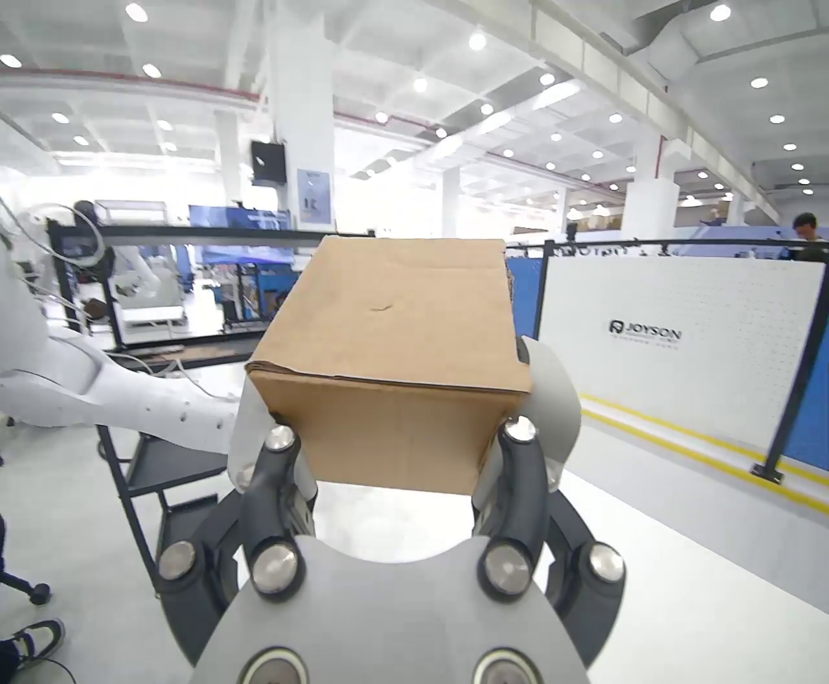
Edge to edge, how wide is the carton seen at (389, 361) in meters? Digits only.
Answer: 0.078
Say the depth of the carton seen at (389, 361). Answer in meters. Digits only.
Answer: 0.087
